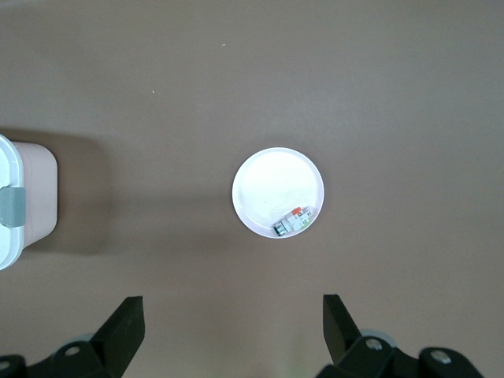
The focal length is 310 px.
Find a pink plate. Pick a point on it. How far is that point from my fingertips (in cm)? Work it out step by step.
Where the fingertips would meet: pixel (233, 301), depth ≈ 16.4 cm
Pink plate: pixel (268, 185), depth ≈ 62.4 cm
Ahead = object depth − fingertip depth = 62.4 − 16.4 = 46.0 cm
Right of the fingertips ≈ 4.0 cm
Down from the fingertips ≈ -7.0 cm
Distance = √(ahead² + right² + down²) = √(46.0² + 4.0² + (-7.0)²) = 46.7 cm
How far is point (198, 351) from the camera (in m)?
0.682
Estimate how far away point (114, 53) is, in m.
0.600
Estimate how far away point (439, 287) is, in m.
0.652
